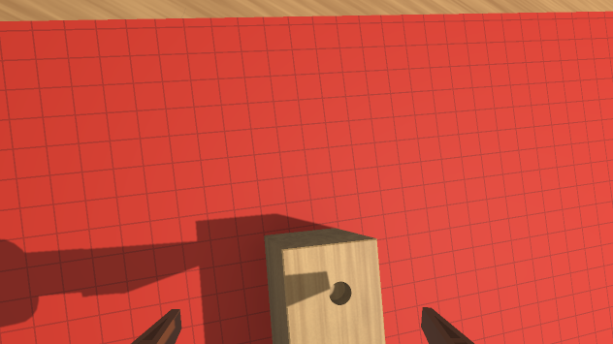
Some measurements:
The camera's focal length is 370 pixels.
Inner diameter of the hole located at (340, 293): 9 mm
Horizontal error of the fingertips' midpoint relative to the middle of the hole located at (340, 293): 22 mm
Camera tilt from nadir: 14 deg
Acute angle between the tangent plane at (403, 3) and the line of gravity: 90 deg
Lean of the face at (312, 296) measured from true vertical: 90 deg
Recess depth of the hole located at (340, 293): 8 mm
